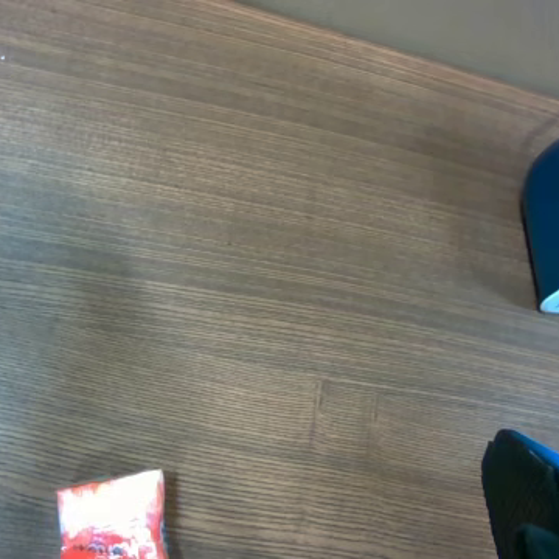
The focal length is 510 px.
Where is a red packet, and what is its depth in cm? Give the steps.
Pixel: (107, 510)
Edge pixels: (60, 518), (162, 514)
Size in the image = sqrt((162 - 60)**2 + (518 - 514)**2) = 102 px
True size ~ 4.8 cm
Distance from the camera = focal length * true size / size in the image = 510 * 4.8 / 102 = 24.0 cm
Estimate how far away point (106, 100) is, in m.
0.353
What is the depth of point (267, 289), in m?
0.327
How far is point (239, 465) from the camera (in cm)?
28.8
